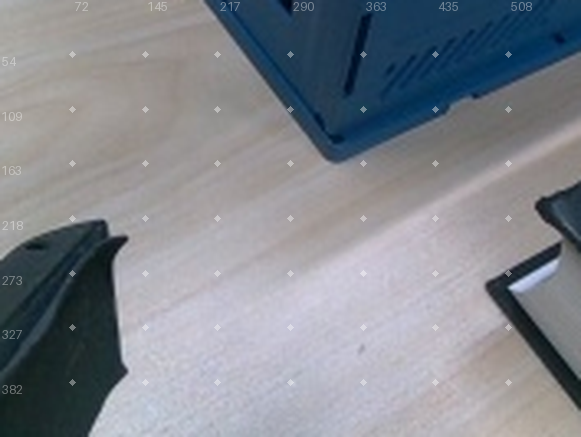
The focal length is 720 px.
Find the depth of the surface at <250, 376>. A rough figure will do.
~0.15 m
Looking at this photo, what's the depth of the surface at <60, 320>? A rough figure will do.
~0.08 m
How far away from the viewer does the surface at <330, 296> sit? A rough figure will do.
~0.16 m
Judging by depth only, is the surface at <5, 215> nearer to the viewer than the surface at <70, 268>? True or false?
False
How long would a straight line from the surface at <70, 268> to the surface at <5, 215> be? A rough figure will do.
~0.09 m
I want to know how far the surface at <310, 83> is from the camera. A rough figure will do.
~0.18 m
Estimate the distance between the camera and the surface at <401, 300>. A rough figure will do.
~0.17 m
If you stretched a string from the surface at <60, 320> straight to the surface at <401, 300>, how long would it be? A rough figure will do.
~0.10 m
